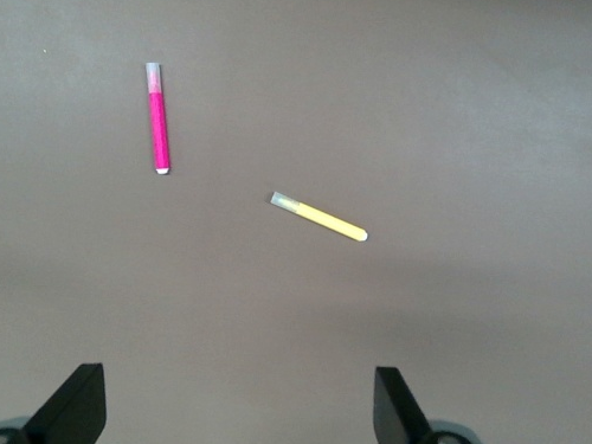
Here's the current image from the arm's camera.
distance from camera to the spot at (255, 380)? Answer in m. 0.620 m
At which pixel can you see a magenta pen, and how far away, in m? (159, 116), 0.548 m
How far is the spot at (87, 340) located from the spot at (36, 7)? Answer in m. 0.416 m
